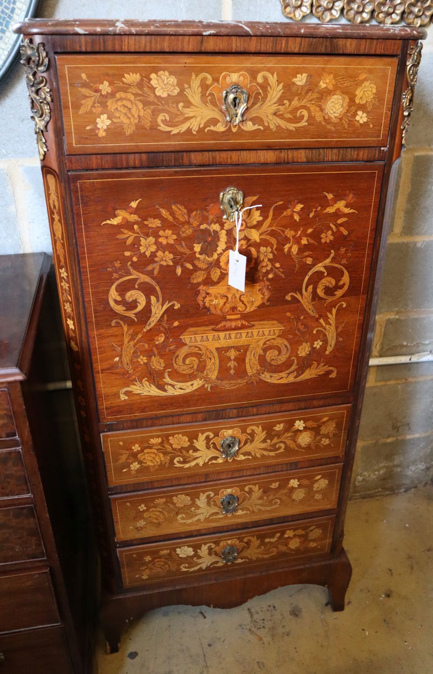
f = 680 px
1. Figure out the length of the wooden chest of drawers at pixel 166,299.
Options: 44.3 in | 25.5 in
44.3 in
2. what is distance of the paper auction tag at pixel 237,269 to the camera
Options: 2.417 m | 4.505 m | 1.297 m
1.297 m
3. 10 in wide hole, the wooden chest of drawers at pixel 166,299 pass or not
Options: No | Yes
No
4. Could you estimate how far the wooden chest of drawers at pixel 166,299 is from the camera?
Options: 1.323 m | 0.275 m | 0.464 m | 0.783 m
1.323 m
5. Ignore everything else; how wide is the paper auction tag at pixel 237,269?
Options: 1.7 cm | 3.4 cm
3.4 cm
